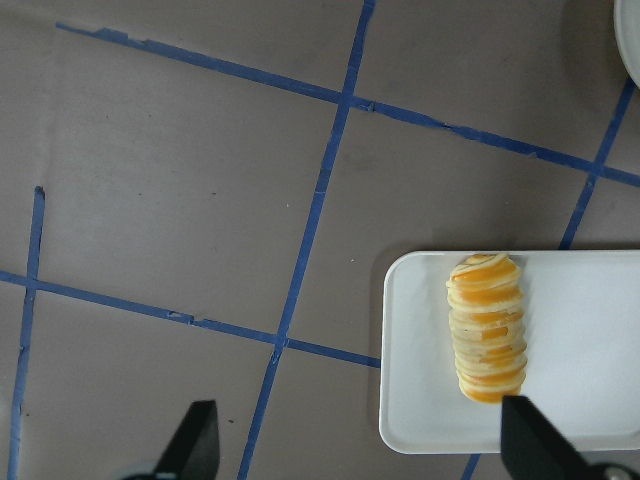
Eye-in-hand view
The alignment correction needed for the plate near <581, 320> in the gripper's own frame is 0.241 metres right and 0.053 metres down.
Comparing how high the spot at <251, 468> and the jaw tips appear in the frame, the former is lower.
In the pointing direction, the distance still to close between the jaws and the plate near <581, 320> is 0.290 metres.
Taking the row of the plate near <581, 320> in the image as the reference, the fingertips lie below it.
